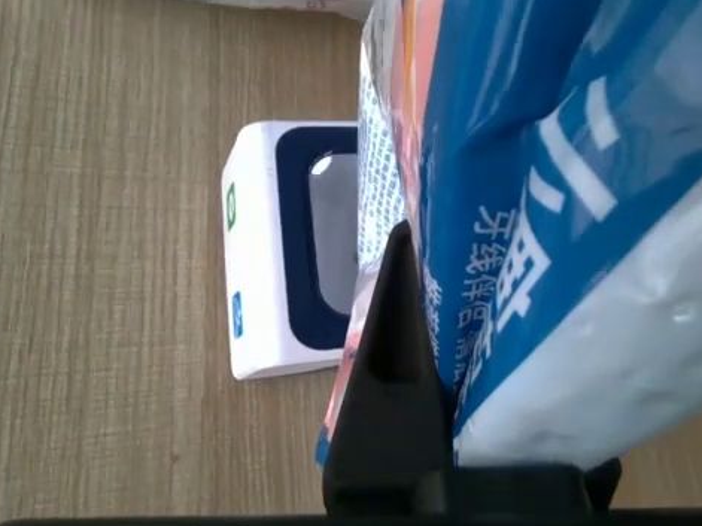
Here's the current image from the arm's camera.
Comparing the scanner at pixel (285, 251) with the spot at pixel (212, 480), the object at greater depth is the spot at pixel (212, 480).
